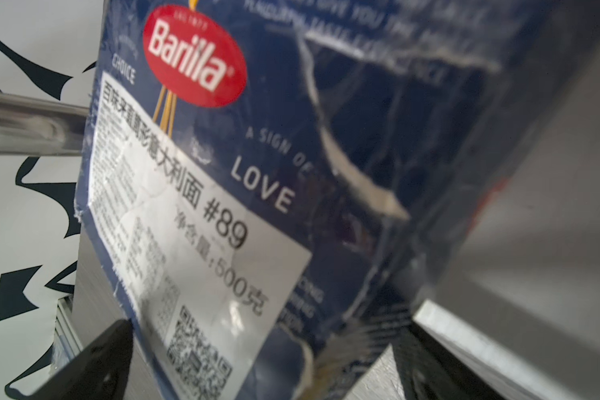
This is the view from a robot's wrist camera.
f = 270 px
fingertips to the wide blue Barilla pack at (x=272, y=122) (meters)	0.073
